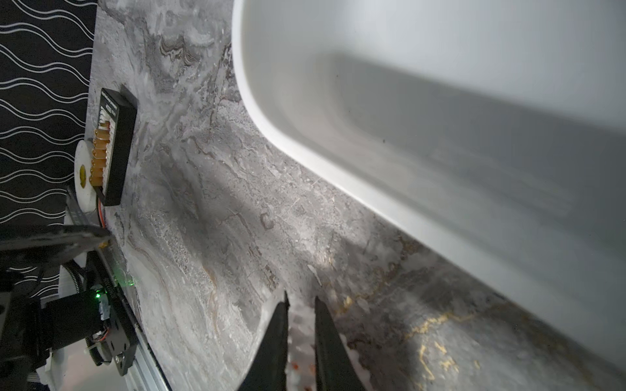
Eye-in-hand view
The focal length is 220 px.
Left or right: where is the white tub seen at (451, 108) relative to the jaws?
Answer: right
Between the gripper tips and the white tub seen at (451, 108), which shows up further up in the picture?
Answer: the white tub seen at (451, 108)
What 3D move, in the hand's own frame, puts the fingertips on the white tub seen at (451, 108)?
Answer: right by 67 mm, up by 75 mm, forward by 44 mm
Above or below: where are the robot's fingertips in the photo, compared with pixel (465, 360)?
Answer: above
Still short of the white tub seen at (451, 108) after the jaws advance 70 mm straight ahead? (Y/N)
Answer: N
